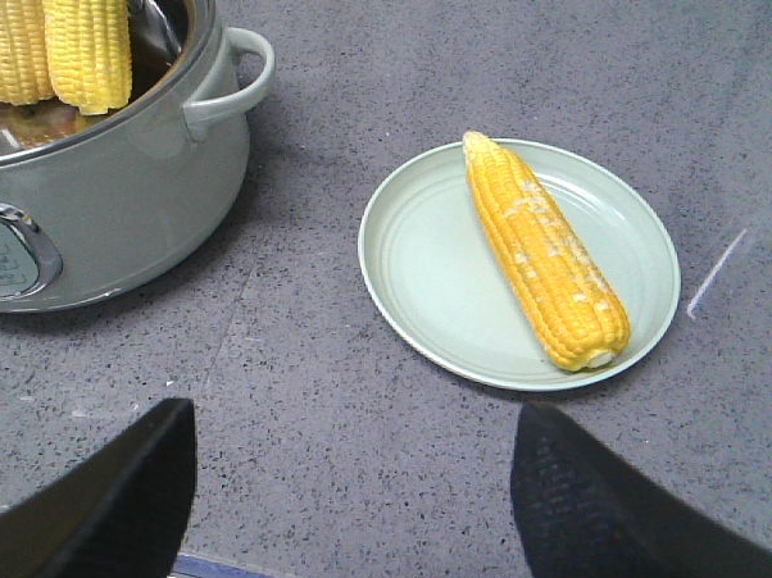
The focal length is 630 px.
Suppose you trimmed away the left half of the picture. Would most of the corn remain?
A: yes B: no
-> A
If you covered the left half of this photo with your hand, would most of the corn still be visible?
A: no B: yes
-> B
